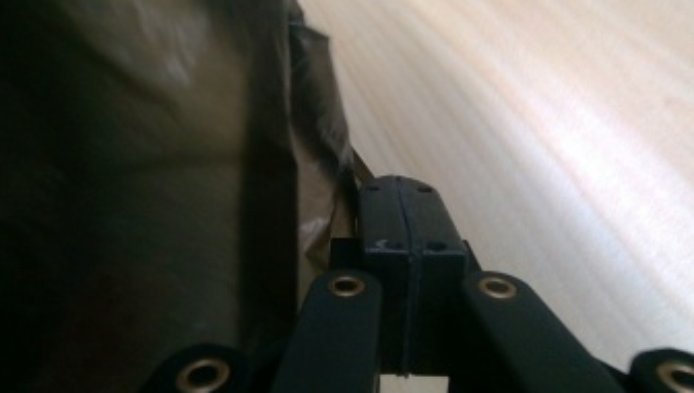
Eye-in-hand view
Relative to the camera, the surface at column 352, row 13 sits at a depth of 9.9 inches.
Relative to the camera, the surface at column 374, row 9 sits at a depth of 9.8 inches.
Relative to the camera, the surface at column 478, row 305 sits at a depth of 2.7 inches.
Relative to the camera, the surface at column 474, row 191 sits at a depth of 7.3 inches.
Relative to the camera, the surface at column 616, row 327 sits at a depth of 5.9 inches.
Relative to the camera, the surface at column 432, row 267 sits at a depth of 3.1 inches.
